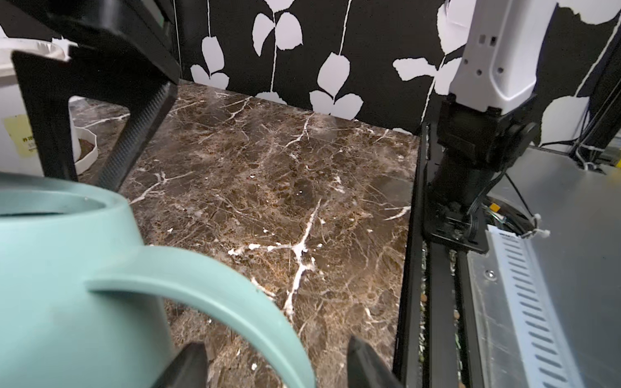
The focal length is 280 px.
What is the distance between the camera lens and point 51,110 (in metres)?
0.12

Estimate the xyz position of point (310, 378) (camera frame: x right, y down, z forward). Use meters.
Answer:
(0.000, 0.051, 0.083)

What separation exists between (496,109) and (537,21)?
74 mm

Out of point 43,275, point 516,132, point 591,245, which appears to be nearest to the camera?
point 43,275

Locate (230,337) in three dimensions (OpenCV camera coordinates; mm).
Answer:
(-68, 113, 226)

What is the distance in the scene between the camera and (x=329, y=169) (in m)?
0.47

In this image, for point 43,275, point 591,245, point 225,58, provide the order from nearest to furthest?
point 43,275 < point 591,245 < point 225,58

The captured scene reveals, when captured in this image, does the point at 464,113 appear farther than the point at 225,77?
No

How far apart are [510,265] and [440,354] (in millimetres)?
160

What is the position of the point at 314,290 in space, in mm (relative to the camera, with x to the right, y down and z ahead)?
(2, 89, 279)

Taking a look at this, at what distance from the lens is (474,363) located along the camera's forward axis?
0.825 feet

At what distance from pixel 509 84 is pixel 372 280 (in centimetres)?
22.6

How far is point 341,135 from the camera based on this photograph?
0.58 m

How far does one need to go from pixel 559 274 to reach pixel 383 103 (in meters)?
0.47

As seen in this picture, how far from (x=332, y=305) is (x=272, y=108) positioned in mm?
498

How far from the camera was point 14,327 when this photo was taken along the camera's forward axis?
5.7cm

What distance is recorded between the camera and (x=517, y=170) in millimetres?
549

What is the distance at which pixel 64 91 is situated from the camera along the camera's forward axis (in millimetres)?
115

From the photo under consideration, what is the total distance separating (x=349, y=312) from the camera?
0.874 feet

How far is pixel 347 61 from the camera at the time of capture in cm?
68.6

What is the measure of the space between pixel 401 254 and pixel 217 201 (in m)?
0.24

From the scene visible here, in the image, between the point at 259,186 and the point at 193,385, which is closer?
the point at 193,385

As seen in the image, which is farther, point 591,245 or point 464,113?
point 591,245
